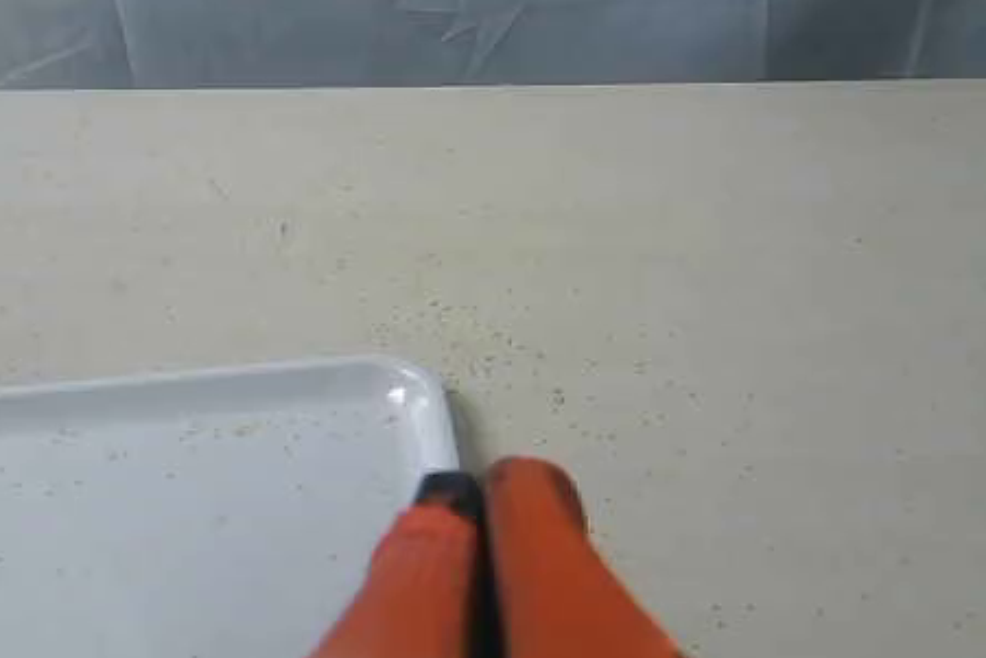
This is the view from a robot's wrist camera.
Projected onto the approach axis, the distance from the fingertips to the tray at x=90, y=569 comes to 19 centimeters.
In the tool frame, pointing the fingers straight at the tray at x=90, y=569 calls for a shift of 12 centimeters to the left and 14 centimeters down.
